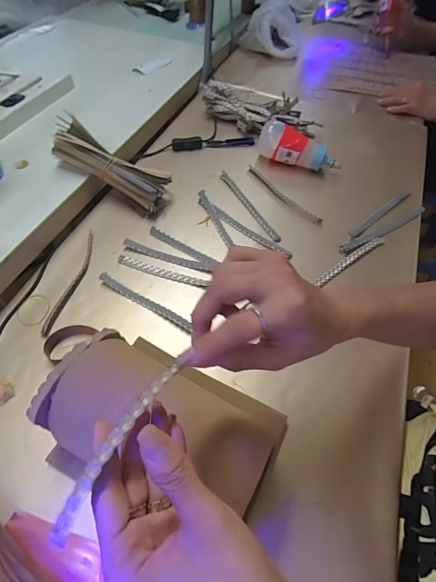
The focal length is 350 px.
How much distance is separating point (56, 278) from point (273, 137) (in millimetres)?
463

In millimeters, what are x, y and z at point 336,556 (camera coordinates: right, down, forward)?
(114, 254, 334)

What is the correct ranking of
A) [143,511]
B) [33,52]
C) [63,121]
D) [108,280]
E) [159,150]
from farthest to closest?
[33,52] > [159,150] > [63,121] > [108,280] > [143,511]

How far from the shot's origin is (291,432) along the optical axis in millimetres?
390

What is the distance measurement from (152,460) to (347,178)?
2.101 feet

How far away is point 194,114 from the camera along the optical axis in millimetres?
766

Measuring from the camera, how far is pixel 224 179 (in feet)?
2.118

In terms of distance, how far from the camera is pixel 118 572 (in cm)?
16.9

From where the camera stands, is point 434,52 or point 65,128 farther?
point 434,52

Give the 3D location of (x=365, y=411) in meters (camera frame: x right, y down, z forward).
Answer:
(0.171, 0.140, 0.407)

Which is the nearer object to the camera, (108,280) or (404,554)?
(404,554)

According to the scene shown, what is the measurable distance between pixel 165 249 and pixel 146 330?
0.457 ft

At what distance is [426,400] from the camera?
461 millimetres

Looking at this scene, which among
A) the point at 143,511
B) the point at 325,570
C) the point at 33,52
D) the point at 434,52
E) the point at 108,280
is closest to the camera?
the point at 143,511

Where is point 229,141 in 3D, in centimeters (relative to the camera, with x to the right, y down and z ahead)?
(2.3, -30.6, 71.6)

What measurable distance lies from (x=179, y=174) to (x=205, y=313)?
48.2cm

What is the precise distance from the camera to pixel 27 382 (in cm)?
42.3

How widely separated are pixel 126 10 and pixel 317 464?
130.8 centimetres

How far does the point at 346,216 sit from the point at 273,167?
175mm

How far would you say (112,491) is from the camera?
0.630ft

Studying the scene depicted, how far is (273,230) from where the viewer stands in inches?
22.49

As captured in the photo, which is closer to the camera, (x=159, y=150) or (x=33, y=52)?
(x=159, y=150)

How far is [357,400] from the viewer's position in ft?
1.346
